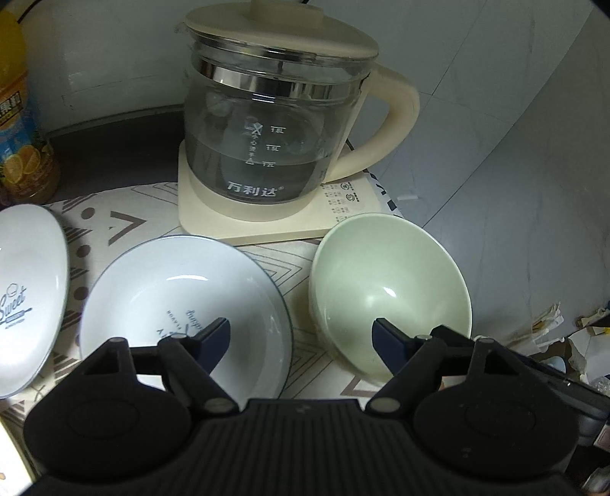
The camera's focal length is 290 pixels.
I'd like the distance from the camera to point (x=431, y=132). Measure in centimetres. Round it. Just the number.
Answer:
52
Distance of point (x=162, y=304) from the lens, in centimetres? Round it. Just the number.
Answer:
22
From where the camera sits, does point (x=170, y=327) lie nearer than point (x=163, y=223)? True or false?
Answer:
True
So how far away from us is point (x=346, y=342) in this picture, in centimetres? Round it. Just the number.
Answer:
25
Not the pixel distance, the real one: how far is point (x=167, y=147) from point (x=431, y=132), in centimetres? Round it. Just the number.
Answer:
51
